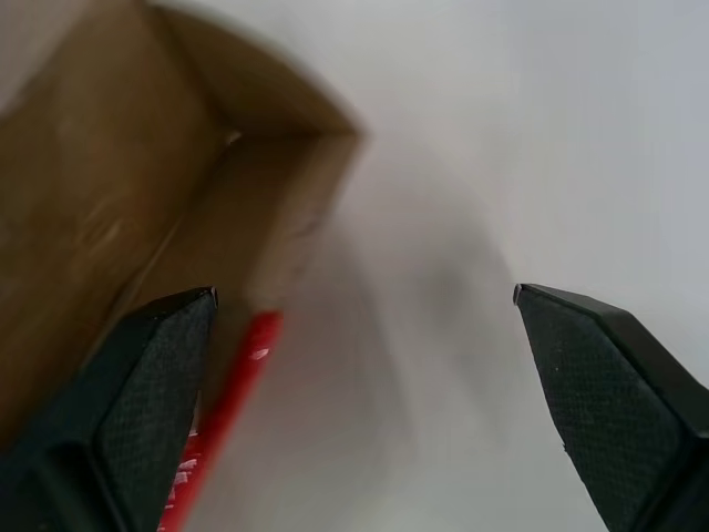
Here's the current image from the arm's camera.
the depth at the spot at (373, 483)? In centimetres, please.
10.9 cm
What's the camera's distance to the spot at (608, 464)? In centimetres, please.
6.8 cm
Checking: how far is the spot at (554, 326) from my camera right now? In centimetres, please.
8.5 cm
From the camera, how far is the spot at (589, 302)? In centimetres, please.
8.1 cm
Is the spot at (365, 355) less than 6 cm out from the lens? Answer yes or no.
no
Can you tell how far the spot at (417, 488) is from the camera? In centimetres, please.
10.7 cm
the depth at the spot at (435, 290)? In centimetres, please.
12.3 cm
